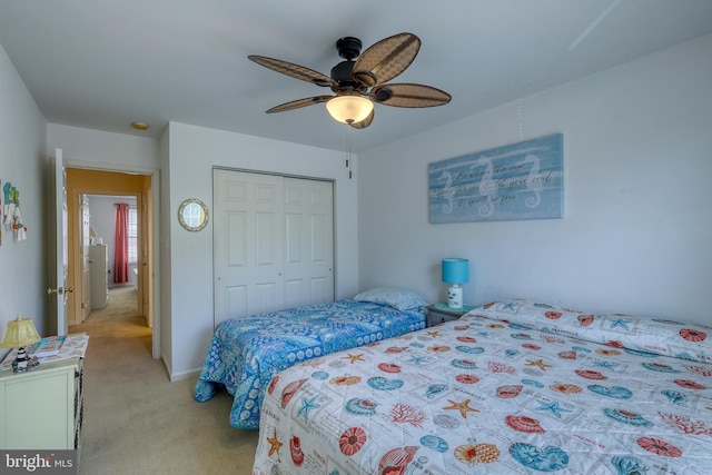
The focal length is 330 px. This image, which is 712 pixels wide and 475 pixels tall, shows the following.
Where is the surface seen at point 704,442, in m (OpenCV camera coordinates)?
(1.07, 0.63, 1.00)

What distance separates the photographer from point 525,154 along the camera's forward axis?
262 cm

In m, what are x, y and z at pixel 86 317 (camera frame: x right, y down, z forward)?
(-4.46, 1.32, 5.41)

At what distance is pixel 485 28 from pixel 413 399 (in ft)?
6.19

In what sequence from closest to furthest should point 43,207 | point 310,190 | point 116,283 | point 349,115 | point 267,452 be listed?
point 267,452 → point 349,115 → point 43,207 → point 310,190 → point 116,283

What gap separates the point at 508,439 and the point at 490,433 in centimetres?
6

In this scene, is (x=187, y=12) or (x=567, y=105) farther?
(x=567, y=105)

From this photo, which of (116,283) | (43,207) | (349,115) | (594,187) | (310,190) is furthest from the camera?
(116,283)

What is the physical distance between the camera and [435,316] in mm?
3051

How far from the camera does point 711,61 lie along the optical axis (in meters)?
1.87

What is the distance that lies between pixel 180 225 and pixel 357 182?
7.35ft

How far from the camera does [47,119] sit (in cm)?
301

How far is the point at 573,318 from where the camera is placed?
2.11 metres

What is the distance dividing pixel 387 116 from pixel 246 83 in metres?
1.27

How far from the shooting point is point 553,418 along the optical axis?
115 centimetres

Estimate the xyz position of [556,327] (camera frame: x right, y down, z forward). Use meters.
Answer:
(1.30, 0.58, 2.12)

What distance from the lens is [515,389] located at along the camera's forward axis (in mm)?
1373

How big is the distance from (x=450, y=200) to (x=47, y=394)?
3115mm

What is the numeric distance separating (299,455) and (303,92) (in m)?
2.28

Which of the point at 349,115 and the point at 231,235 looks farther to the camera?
the point at 231,235

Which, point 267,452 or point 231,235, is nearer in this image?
point 267,452

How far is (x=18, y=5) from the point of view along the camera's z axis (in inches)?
60.7

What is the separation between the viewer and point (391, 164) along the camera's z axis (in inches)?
154
